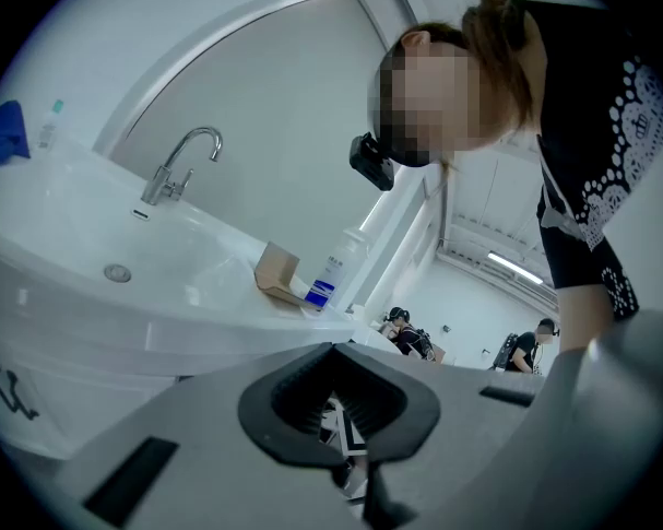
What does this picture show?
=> A fisheye view past a dark gripper shows a white sink with a chrome faucet, a bottle and a piece of cardboard on its edge, and a person with a head-mounted device leaning in, with other people in the background.
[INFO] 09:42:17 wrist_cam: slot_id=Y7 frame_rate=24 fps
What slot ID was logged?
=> Y7
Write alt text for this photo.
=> A gripper's view of a white sink and a person leaning over in a bright room.
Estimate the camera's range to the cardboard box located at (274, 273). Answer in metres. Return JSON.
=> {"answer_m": 0.47}
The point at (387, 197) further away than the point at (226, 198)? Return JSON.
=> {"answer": true}
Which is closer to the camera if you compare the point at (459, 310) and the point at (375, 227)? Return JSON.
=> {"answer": "point at (375, 227)"}
